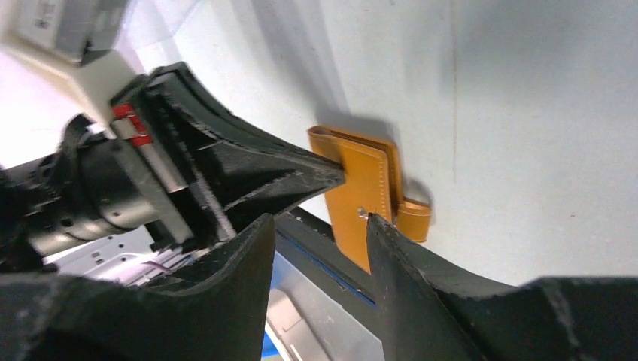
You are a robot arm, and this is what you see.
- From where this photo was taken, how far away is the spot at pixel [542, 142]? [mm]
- 121 millimetres.
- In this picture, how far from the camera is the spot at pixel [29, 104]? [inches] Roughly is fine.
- 23 inches.
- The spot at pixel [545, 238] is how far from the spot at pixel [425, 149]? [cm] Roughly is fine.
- 7 centimetres.
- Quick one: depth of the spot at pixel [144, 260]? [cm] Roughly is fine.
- 45 centimetres.
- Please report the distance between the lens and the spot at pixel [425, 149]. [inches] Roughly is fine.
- 7 inches.
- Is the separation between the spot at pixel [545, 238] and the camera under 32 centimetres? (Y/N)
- Y.
